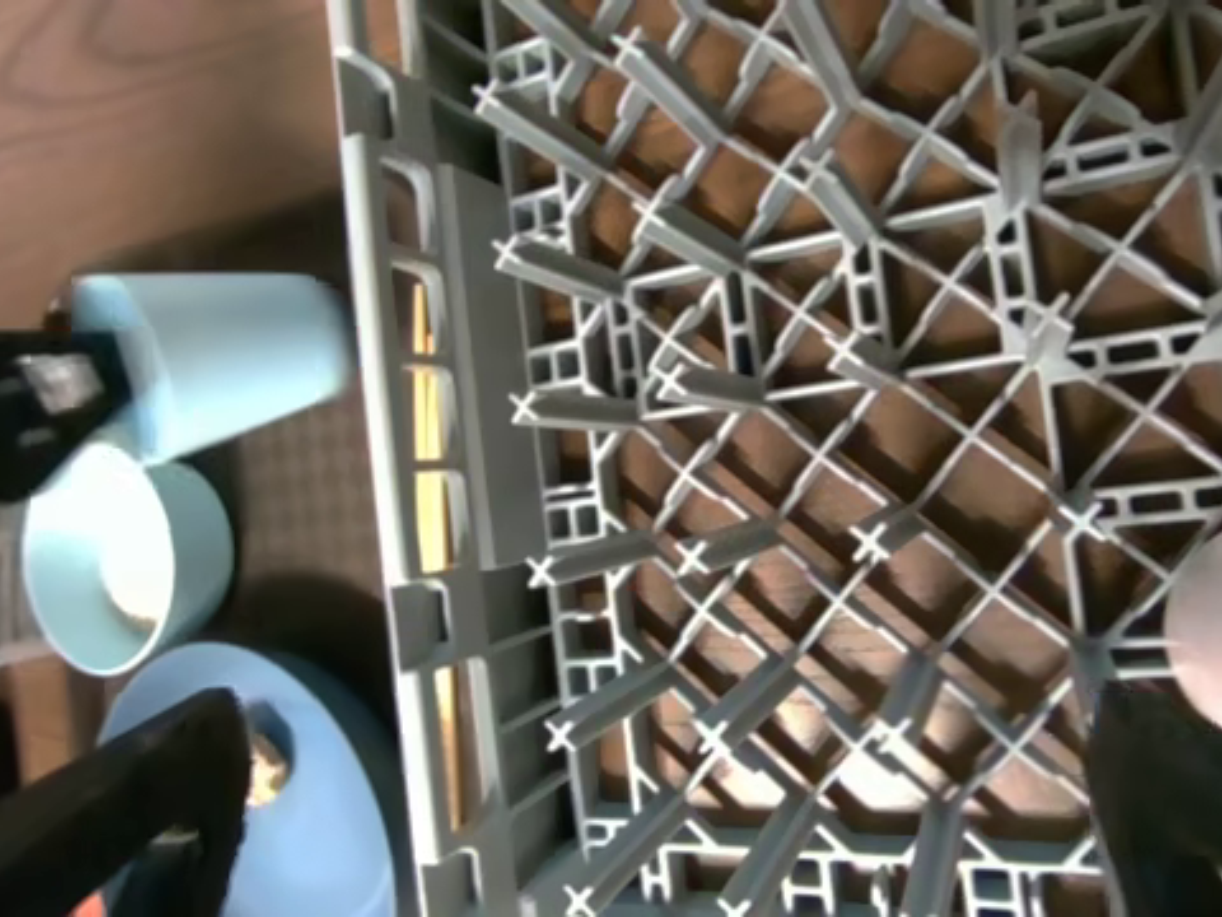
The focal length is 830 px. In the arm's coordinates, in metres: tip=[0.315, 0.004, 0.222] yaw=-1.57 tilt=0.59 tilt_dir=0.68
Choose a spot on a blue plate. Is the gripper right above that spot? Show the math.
Blue plate: at (322, 844)
Going straight down, the gripper lands at: (916, 560)
Error right in the image ≈ -0.294 m
Error up in the image ≈ -0.163 m
Image right, in the arm's axes = (cos(yaw), sin(yaw)) = (cos(-1.57), sin(-1.57)) = (0.001, -1.000)
Image up, in the arm's axes = (-sin(yaw), cos(yaw)) = (1.000, 0.001)
Move = error right · image right + error up · image up = -0.294 · (0.001, -1.000) + (-0.163) · (1.000, 0.001) = (-0.163, 0.294) m
Goal = tip + move = (0.315, 0.004) + (-0.163, 0.294) = (0.152, 0.298) m
Distance to move = √((-0.163)² + 0.294²) = 0.336 m
Lined up (within 0.02 m)? 0.336 ≥ 0.02, so no
